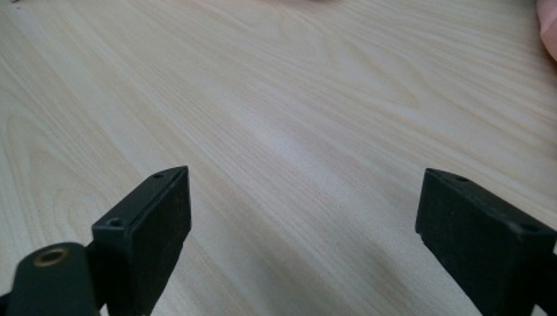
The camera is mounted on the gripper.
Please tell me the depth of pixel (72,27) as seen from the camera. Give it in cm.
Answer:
Maybe 24.2 cm.
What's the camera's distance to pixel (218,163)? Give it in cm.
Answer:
Estimated at 15.6 cm.
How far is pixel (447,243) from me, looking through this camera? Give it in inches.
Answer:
Depth: 3.0 in.
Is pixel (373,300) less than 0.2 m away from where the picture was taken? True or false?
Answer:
True
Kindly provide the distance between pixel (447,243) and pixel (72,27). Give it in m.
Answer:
Estimated: 0.302 m.
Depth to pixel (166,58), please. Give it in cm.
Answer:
Pixel (166,58) sits about 20.7 cm away.
